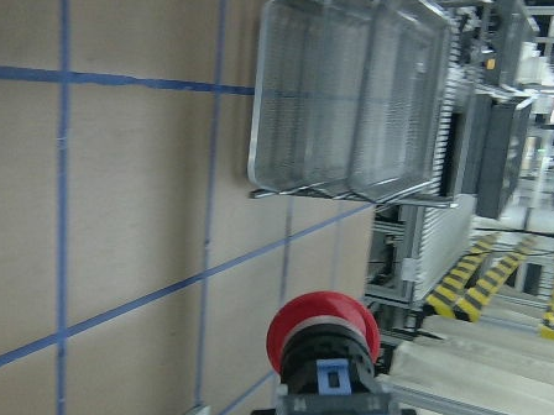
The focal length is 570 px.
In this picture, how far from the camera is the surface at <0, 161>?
46.8 centimetres
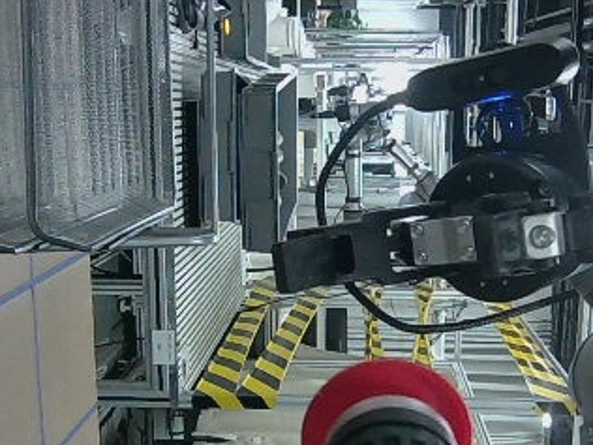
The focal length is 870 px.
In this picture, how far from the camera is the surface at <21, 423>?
104.9 centimetres
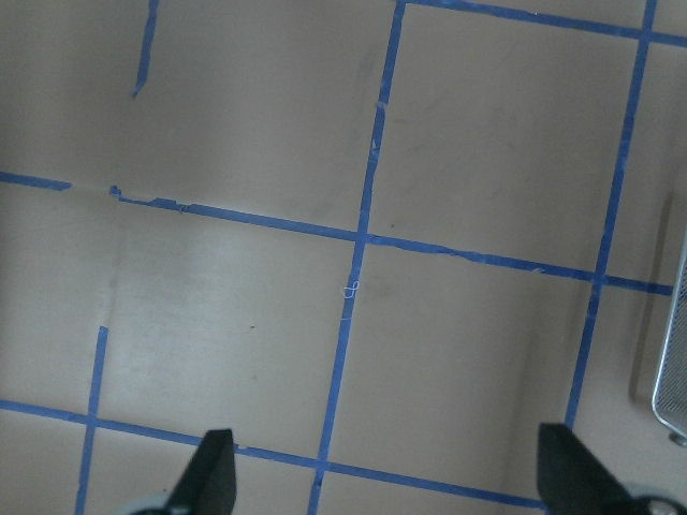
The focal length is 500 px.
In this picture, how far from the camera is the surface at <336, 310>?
50.7 centimetres
